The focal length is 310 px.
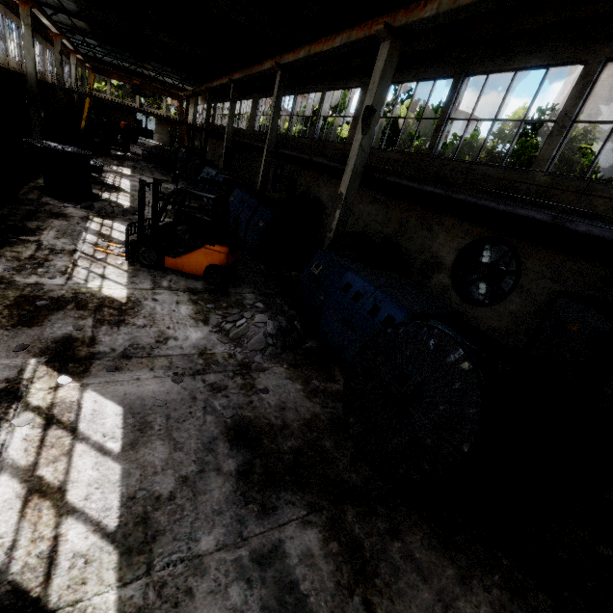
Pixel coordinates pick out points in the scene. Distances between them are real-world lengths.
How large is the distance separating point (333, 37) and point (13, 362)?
569 inches

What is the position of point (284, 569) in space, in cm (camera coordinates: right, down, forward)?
(-22, 268, 314)

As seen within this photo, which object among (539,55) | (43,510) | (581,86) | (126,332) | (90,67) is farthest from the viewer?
(90,67)

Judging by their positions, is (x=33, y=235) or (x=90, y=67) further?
(x=90, y=67)

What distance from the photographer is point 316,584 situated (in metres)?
3.09

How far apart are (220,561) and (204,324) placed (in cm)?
452

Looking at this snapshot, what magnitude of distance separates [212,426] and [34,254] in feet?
22.7

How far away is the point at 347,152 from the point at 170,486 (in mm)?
16372

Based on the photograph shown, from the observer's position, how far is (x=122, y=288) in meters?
7.24

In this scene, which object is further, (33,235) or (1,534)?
(33,235)

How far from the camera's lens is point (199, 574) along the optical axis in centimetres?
292

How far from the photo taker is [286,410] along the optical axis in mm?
5118

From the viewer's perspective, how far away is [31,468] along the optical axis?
3.36 meters

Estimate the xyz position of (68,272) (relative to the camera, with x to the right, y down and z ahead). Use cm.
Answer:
(-562, -81, 728)

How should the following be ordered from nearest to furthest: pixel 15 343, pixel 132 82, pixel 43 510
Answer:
pixel 43 510 < pixel 15 343 < pixel 132 82

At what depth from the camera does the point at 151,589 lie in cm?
275

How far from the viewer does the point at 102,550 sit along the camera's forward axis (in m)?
2.90

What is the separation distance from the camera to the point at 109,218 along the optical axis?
11515 mm

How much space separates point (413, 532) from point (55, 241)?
419 inches

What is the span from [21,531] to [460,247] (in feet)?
38.2

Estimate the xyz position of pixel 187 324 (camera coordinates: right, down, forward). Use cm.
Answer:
(-256, 38, 661)

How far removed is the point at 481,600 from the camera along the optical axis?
11.0 feet

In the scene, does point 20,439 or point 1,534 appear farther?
point 20,439
